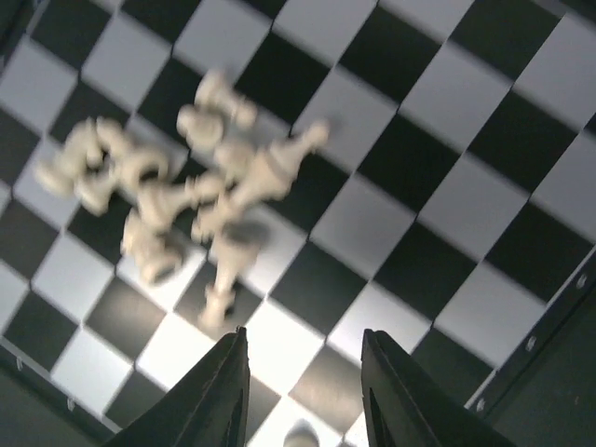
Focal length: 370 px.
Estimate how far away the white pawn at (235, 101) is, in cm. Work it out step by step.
Actual size ≈ 2.5 cm
Endpoints: (199, 83), (256, 113)
Size in pixels = √((256 − 199)² + (113 − 83)²) = 64 px
Depth = focal length × actual size ÷ size in pixels = 370 × 2.5 ÷ 64 = 14.5 cm
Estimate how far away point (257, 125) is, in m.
0.154
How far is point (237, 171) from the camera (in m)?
0.148
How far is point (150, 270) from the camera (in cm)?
14.6
